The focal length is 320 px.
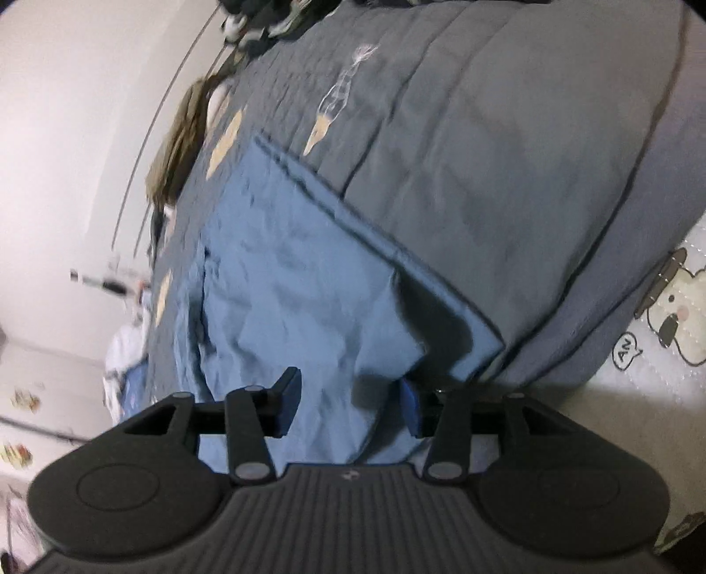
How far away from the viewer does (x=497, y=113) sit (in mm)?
132

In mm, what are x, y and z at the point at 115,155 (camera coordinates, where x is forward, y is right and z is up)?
(1328, -1271, 767)

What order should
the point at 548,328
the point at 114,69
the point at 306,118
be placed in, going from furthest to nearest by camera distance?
1. the point at 114,69
2. the point at 306,118
3. the point at 548,328

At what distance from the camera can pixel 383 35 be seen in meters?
0.24

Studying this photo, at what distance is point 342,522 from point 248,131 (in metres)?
0.65

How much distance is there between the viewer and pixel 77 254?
1.56m

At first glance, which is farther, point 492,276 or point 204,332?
point 204,332

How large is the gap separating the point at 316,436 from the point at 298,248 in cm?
13.9

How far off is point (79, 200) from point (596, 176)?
2.17 meters

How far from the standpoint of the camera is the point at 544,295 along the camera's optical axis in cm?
11.3

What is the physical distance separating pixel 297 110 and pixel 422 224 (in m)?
0.30

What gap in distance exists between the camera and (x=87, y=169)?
1302 millimetres

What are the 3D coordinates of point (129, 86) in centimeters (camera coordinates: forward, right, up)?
(115.3, -114.5, 109.1)

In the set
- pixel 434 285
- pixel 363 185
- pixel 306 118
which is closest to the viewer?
pixel 434 285

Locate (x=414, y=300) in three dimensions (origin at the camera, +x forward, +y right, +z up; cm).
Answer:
(15.4, 3.1, -0.2)

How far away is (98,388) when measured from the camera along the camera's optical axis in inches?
74.77

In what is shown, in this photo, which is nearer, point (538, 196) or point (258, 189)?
point (538, 196)

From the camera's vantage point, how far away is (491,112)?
13.5cm

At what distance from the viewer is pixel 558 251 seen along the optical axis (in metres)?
0.11

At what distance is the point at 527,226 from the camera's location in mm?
120

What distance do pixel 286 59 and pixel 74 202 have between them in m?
1.71

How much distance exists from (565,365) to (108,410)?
2.63 meters

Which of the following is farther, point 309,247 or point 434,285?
point 309,247
